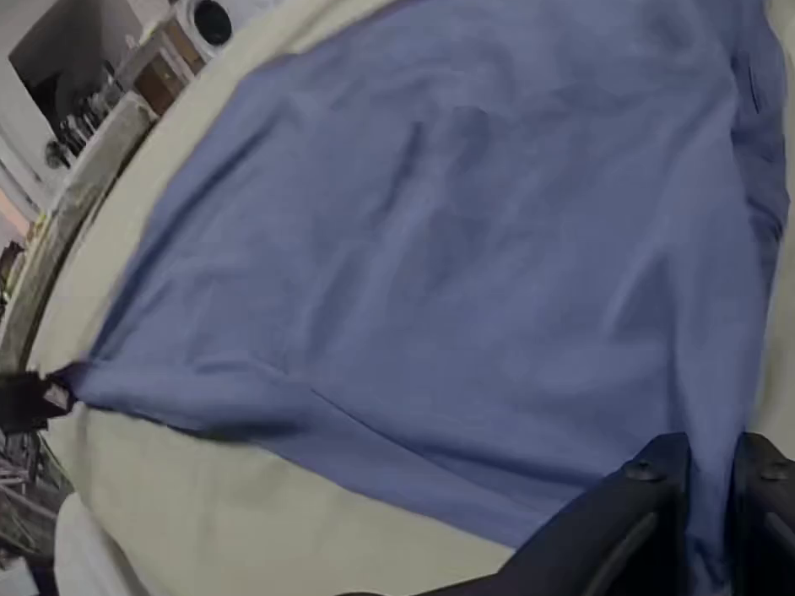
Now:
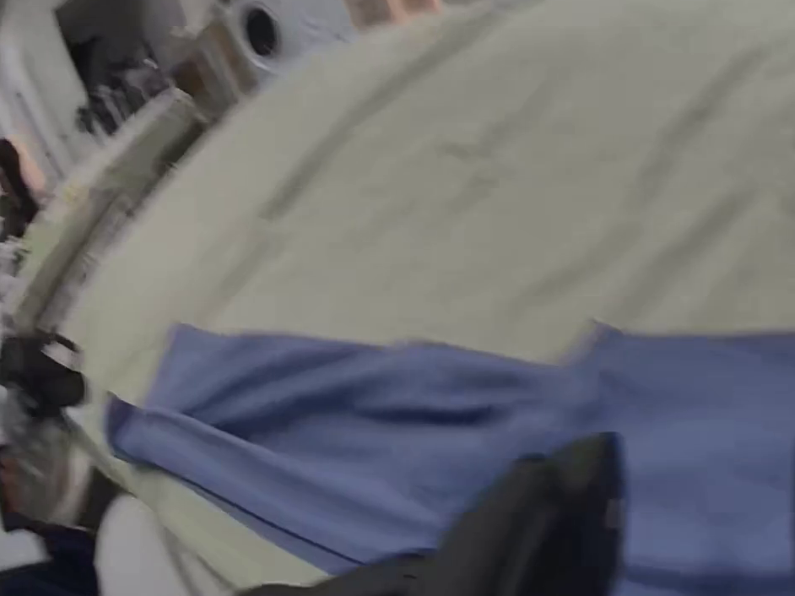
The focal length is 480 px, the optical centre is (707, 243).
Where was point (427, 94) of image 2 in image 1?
[339, 21]
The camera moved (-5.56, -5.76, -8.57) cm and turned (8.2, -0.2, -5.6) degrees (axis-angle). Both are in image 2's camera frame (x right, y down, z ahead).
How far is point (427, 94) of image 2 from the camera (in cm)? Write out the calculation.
In image 1: (339, 21)
Lens distortion: too large to triangulate
Estimated depth ≈ 60.3 cm
